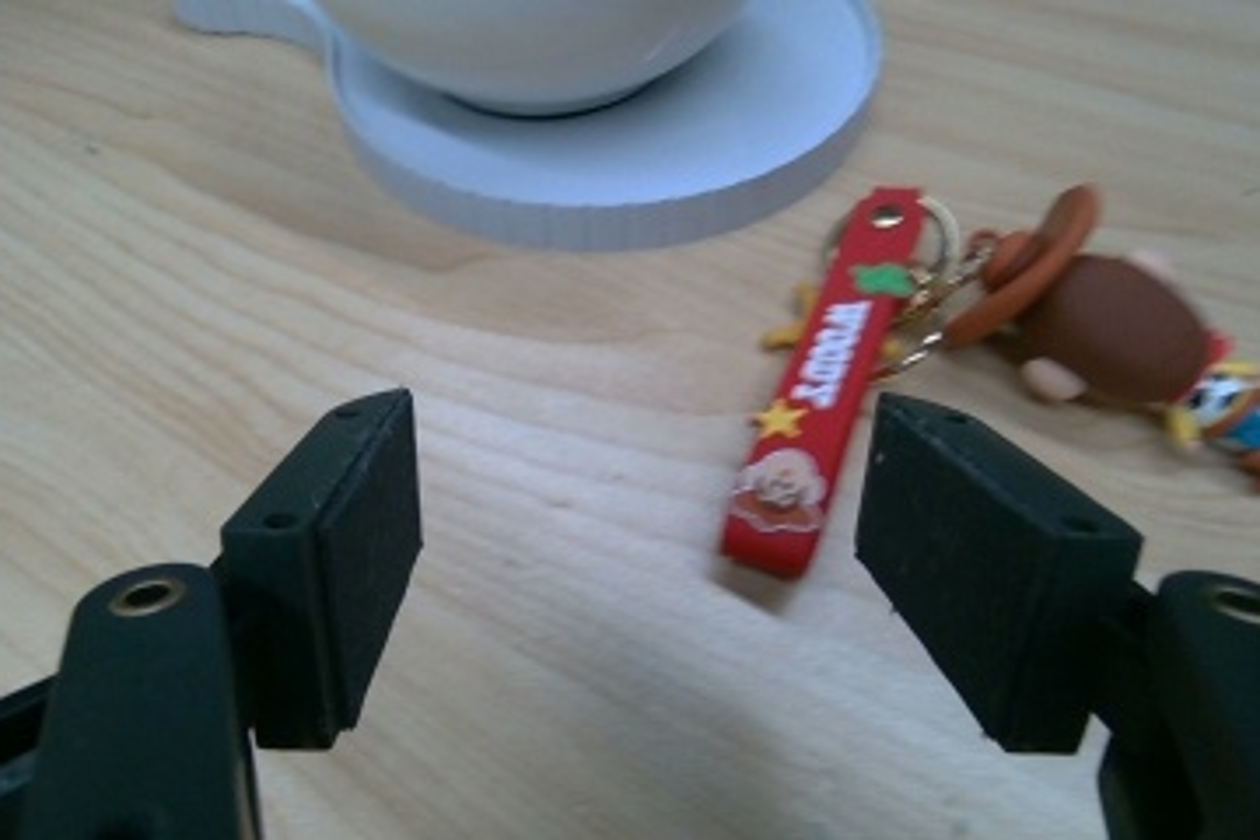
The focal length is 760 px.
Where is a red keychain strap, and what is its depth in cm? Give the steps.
Position in the image: (806, 425)
Endpoints: (793, 364), (866, 389)
Size in pixels = √((866 − 793)² + (389 − 364)²) = 77 px
Actual size ≈ 1.5 cm
Distance from the camera = focal length × actual size / size in pixels = 760 × 1.5 / 77 = 14.8 cm
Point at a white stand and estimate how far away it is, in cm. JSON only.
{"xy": [659, 169], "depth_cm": 19.6}
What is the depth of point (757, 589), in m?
0.147
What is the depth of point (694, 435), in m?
0.167
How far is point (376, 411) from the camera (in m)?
0.094
